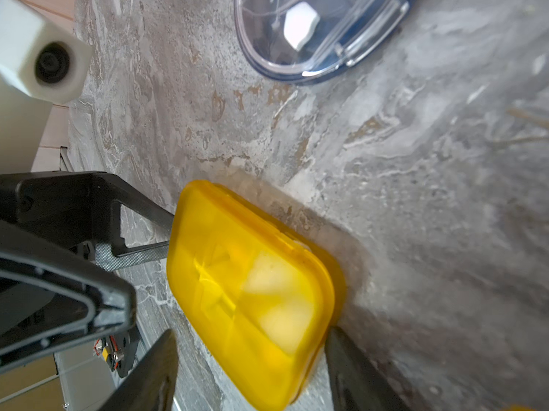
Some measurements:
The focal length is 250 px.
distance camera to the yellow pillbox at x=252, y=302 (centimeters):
10.1
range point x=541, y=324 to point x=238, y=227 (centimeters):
9.3
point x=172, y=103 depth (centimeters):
17.3
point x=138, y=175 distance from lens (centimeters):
21.7
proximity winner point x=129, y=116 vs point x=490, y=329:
point x=490, y=329
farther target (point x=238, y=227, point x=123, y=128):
point x=123, y=128
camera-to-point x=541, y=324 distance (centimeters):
6.9
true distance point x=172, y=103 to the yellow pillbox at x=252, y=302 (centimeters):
14.4
